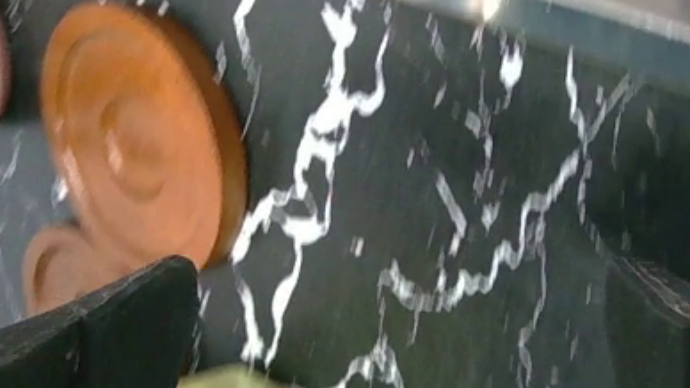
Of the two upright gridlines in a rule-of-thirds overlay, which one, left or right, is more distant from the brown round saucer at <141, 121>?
right
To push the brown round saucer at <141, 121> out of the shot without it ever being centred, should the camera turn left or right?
right
